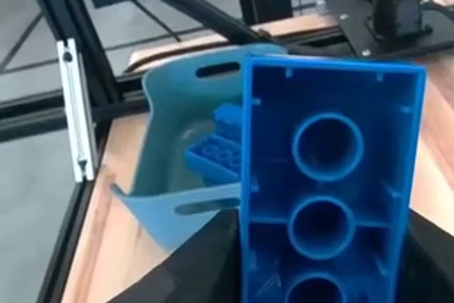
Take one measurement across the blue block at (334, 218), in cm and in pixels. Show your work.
Actual size ≈ 3.0 cm
Edges: (240, 214), (405, 222)
Size in the image = √((405 - 240)² + (222 - 214)²) = 165 px
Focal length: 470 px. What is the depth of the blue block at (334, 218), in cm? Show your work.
Distance from the camera = focal length · actual size / size in the image = 470 · 3.0 / 165 = 8.5 cm
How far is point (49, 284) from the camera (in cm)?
37.7
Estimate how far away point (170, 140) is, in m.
0.462
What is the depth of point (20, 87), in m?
2.651
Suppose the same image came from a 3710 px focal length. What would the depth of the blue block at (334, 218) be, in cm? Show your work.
Distance from the camera = focal length · actual size / size in the image = 3710 · 3.0 / 165 = 67.5 cm
